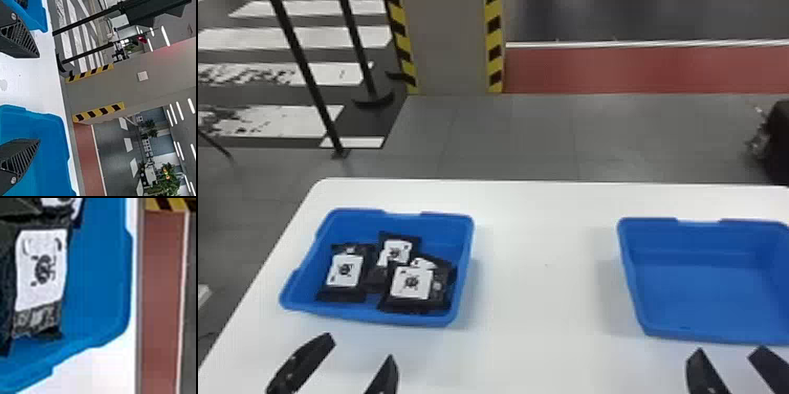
What's the camera depth reading for the black packet at 39,275? Use a full sentence.
Seen from the camera, the black packet at 39,275 lies at a depth of 373 mm.
Point 89,264 — depth? Use a full sentence.
The z-distance from the camera to point 89,264 is 514 mm.
Let me know the depth of point 75,206. Use a full sentence.
The camera sees point 75,206 at a depth of 479 mm.
Of point 97,371 and point 22,325, which lies nearer to the camera? Use a full sentence.
Between point 22,325 and point 97,371, the nearer to the camera turns out to be point 22,325.
What is the depth separation between point 39,229 and point 150,235, the farther of the two? Use a full sentence.
The front-to-back separation from point 39,229 back to point 150,235 is 2544 mm.
Estimate the camera's range to point 179,393. Use a full sentence.
Point 179,393 has a depth from the camera of 3864 mm.
What's the as-the-crow-flies distance from the black packet at 39,275 to point 39,229? Use a full sentence.
The straight-line distance between the black packet at 39,275 and point 39,229 is 38 mm.
